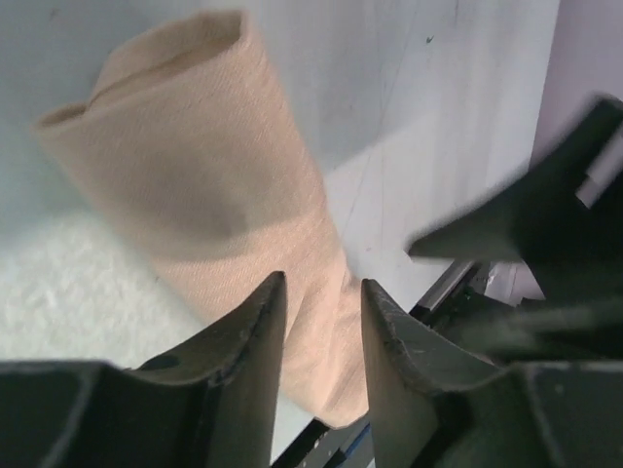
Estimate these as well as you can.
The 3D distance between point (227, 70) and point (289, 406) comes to 24.6 cm.
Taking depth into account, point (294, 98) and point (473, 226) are 11.5 cm apart.
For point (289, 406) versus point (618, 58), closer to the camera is point (289, 406).
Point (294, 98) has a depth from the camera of 21.4 cm.
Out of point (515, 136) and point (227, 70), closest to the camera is point (227, 70).
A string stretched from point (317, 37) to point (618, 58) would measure 55.2 cm.
